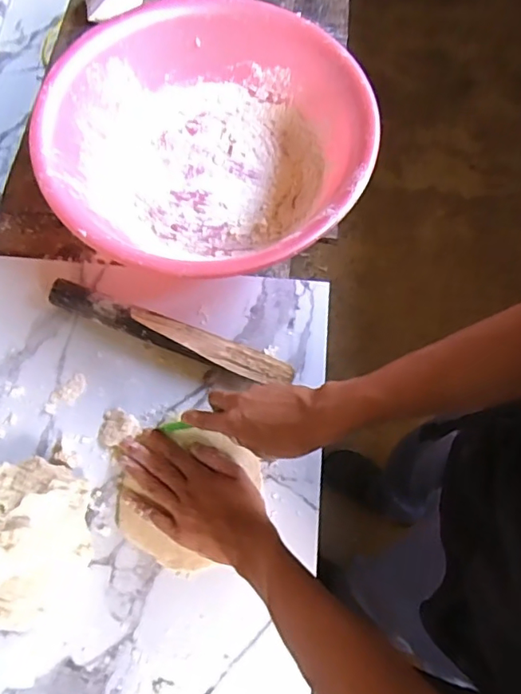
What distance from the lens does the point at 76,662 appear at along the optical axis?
552 mm

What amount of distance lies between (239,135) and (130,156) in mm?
161

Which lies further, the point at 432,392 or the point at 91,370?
the point at 91,370

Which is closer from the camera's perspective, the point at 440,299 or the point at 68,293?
the point at 68,293

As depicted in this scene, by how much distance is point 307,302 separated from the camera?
66.6cm

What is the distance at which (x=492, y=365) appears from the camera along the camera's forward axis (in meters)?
0.411

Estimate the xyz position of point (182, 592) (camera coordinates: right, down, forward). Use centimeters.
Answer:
(-7.9, 24.8, 56.8)

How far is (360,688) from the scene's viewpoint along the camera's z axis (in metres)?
0.362

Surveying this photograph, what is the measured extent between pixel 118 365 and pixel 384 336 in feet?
3.529

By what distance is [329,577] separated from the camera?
1.307 m

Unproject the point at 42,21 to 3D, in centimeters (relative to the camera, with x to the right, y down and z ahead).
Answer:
(-83.1, -124.9, 194.5)

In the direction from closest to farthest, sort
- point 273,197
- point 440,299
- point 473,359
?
1. point 473,359
2. point 273,197
3. point 440,299

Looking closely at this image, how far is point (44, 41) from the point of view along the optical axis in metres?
1.952

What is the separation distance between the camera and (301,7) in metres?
0.877

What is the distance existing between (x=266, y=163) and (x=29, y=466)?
0.492m

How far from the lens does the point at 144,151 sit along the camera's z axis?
29.22 inches

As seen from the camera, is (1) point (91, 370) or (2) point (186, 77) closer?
(1) point (91, 370)

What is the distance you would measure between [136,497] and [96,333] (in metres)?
0.198

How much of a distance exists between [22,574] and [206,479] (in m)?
0.185

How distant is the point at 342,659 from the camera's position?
38.3cm

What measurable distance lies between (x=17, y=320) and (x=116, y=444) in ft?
0.666

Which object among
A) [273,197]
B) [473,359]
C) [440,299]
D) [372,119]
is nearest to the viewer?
[473,359]

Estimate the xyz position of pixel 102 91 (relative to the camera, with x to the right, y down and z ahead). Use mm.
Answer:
(-215, -351, 700)
